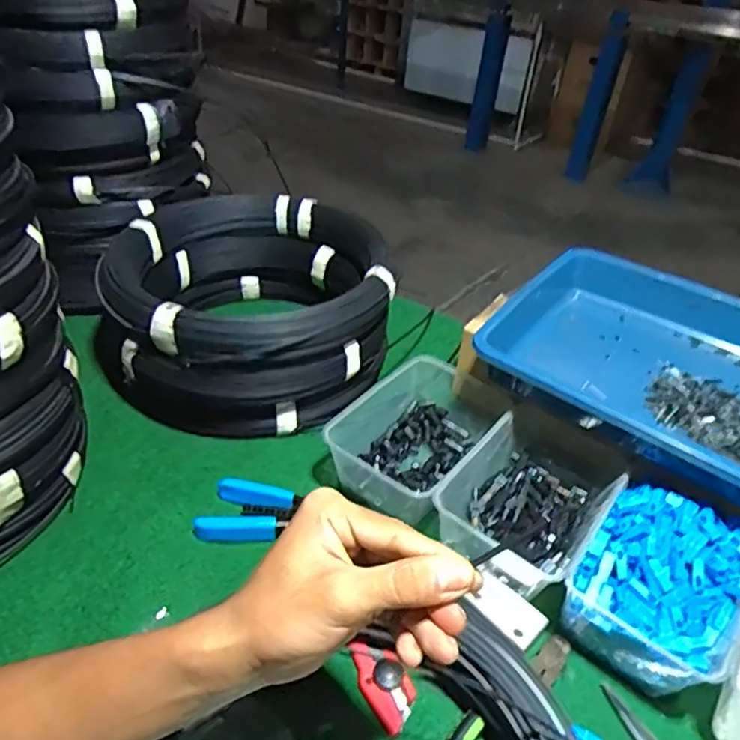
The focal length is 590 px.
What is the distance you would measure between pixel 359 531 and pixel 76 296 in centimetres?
61.5

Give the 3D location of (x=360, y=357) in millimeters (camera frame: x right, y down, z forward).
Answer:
(-10, -13, 621)

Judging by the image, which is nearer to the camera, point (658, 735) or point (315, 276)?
point (658, 735)

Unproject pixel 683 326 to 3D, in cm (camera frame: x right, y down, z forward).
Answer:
(35.5, -4.9, 67.2)

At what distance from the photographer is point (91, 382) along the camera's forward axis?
2.196 ft

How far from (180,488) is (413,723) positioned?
0.289 m

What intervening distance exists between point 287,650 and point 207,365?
333 mm

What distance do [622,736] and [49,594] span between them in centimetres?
44.1

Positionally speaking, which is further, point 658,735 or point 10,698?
point 658,735

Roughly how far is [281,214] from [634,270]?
43.2cm

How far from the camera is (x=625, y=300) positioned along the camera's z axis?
0.697 m

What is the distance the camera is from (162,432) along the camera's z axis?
24.78 inches

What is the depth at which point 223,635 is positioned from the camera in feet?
0.911

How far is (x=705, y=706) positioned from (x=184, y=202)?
0.744 meters

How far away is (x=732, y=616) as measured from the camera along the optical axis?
0.436 meters

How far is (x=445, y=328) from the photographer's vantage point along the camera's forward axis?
0.852 meters

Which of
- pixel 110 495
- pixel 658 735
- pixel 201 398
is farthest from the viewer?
pixel 201 398

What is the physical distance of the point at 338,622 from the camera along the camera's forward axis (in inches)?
10.41

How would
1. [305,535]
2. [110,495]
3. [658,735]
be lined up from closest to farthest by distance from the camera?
[305,535], [658,735], [110,495]

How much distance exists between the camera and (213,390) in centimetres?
58.7

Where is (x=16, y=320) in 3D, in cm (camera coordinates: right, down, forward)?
(-25.5, -3.5, 42.8)

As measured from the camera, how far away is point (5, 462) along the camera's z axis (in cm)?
45.5

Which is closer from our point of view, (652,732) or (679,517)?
(652,732)
